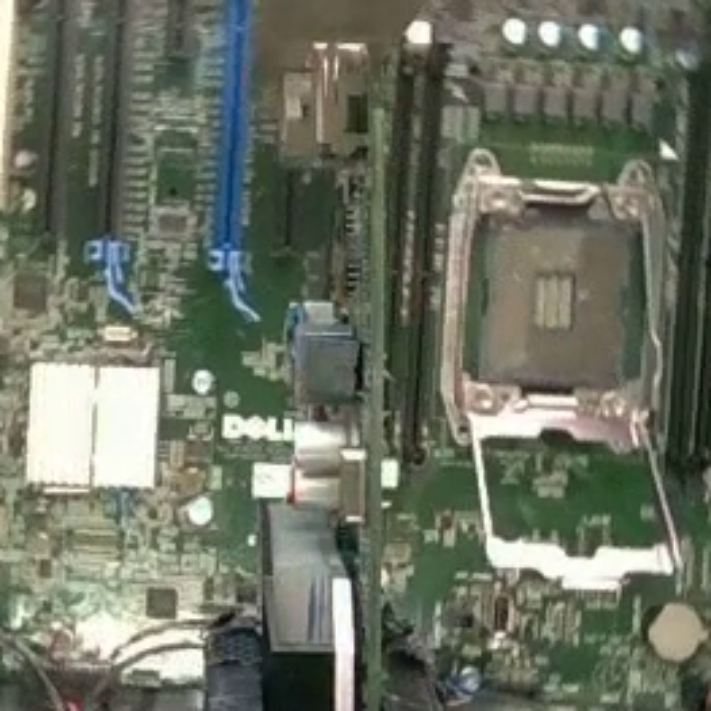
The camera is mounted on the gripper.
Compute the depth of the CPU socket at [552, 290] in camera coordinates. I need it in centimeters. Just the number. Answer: 37.3
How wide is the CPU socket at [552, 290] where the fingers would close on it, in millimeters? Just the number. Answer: 78
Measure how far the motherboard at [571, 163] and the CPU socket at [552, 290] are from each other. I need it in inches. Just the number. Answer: 1.8
